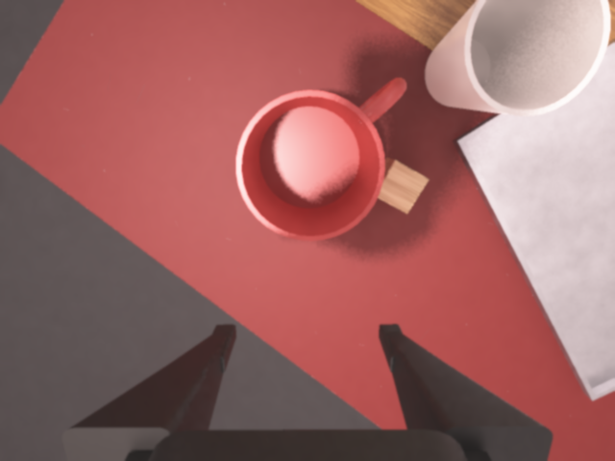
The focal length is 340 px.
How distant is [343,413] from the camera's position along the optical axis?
1.51 meters

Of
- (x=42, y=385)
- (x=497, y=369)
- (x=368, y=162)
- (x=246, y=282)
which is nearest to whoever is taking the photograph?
(x=368, y=162)

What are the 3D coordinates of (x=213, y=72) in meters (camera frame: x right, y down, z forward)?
(-0.072, -0.121, 0.263)

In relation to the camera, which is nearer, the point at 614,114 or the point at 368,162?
the point at 368,162

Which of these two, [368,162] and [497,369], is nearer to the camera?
[368,162]

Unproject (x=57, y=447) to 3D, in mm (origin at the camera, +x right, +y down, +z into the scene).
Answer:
(-1133, 981, 1555)

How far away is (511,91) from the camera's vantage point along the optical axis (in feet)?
0.75

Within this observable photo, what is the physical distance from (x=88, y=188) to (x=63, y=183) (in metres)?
0.02

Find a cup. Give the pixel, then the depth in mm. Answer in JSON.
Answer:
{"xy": [519, 55], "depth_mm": 229}

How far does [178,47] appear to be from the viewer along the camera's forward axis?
0.847ft

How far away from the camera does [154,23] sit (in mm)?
254

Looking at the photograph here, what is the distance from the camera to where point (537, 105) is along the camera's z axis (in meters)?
0.19

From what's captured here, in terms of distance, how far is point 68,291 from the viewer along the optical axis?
1343 mm

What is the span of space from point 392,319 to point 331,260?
8.3cm

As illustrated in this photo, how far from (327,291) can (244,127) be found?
15.9 centimetres

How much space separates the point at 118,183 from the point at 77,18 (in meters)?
0.12

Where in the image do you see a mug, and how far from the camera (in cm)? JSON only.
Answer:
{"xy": [314, 161], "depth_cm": 27.8}

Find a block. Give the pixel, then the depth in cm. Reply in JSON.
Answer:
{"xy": [401, 185], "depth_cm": 25.8}

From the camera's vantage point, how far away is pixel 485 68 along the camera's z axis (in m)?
0.26

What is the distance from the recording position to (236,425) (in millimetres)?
1527
